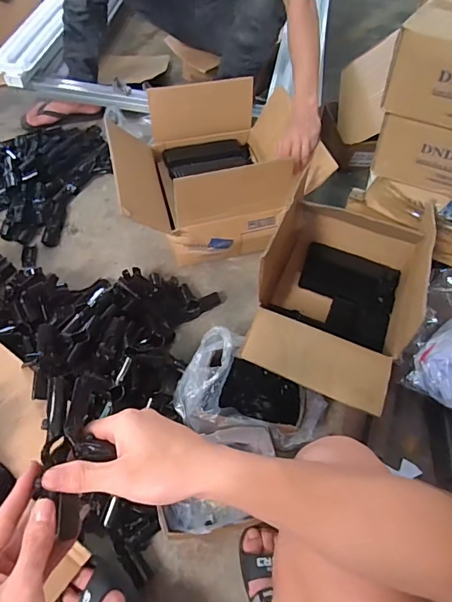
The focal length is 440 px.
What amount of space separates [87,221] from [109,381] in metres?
0.549

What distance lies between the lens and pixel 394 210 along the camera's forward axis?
935mm

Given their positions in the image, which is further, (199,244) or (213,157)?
(213,157)

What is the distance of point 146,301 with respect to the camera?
94.9 cm

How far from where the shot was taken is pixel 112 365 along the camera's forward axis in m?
0.781

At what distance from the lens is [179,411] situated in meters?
0.824

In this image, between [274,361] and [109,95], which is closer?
[274,361]

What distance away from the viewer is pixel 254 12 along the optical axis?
988mm

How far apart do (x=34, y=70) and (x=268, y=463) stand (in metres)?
1.253

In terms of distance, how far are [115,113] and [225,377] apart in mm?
802

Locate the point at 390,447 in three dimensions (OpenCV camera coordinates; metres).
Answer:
(0.315, 0.280, 0.833)

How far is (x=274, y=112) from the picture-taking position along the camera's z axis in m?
1.103

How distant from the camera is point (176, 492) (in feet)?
1.150

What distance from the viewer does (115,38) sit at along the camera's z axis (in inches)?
66.55

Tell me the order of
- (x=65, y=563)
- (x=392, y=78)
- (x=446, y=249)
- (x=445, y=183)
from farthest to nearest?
(x=446, y=249) > (x=445, y=183) > (x=392, y=78) > (x=65, y=563)

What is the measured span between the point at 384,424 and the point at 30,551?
69.3 cm

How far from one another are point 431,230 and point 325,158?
10.64 inches

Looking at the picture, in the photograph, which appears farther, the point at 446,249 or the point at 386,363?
the point at 446,249

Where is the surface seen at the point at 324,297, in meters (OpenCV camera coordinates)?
(0.228, -0.007, 1.009)

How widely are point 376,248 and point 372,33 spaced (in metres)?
1.247

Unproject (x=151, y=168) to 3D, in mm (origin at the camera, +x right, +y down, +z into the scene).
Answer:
(-180, -322, 1056)

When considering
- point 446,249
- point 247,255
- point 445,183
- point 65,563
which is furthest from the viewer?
point 247,255

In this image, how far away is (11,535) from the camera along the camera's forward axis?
1.124ft
